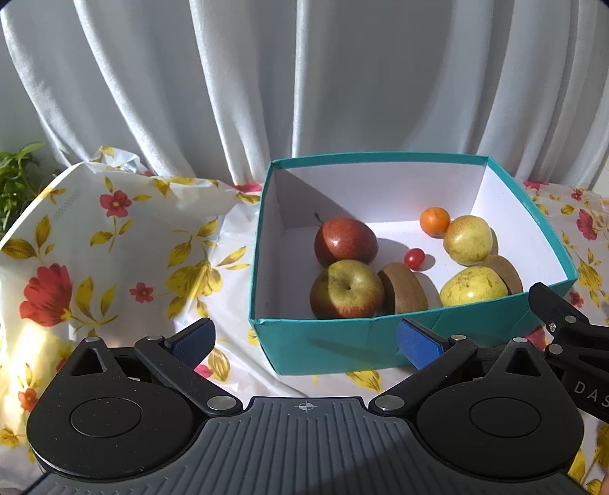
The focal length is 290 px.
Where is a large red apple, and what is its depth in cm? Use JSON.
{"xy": [341, 238], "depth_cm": 28.6}
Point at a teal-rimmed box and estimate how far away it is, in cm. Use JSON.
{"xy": [383, 189], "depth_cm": 34.3}
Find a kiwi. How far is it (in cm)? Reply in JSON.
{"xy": [404, 296], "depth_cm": 26.0}
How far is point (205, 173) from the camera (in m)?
0.466
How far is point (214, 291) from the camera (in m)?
0.328
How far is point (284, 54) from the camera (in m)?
0.312
